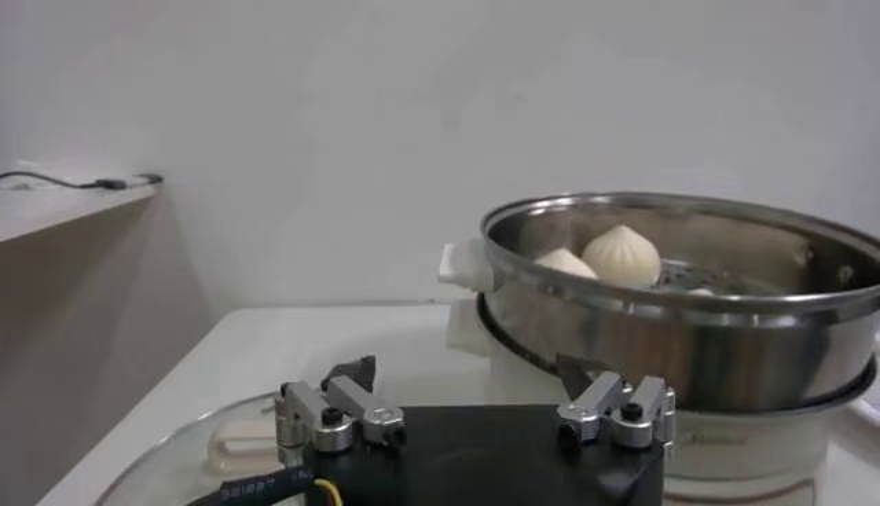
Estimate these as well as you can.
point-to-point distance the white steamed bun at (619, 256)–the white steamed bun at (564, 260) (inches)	3.4
